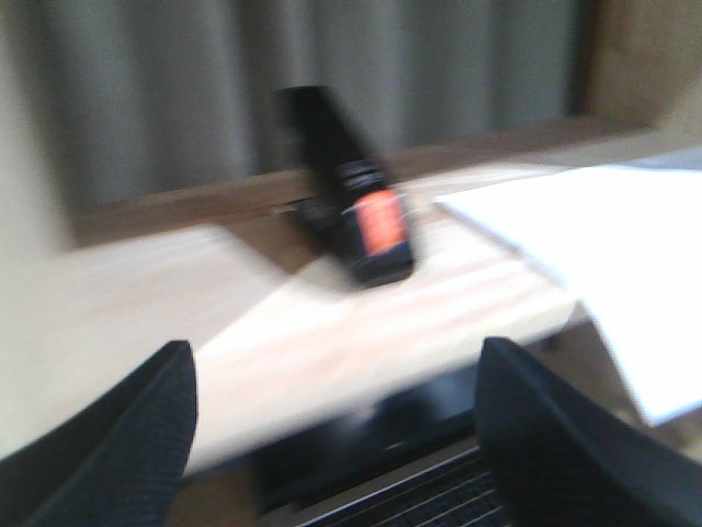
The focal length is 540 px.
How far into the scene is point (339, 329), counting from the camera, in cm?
26.8 centimetres or so.
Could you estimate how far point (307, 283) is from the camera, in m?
Around 0.311 metres.
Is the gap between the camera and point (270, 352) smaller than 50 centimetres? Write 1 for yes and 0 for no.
1
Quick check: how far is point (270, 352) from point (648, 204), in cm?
They're about 27.9 centimetres apart.
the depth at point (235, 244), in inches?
Close to 14.3 inches.
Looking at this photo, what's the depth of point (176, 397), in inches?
The camera is 4.2 inches from point (176, 397).
